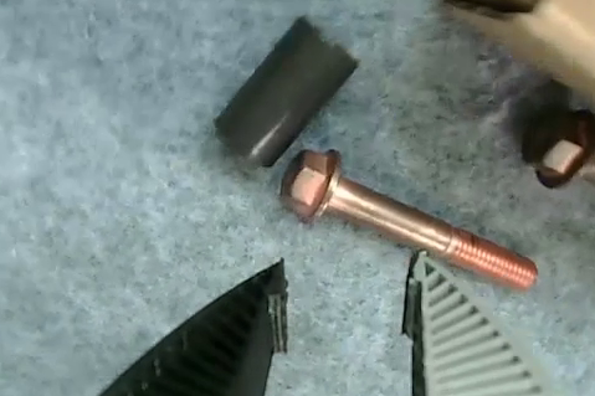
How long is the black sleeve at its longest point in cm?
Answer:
3.4
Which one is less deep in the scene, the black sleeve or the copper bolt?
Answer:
black sleeve
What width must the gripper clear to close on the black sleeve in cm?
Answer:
1.6
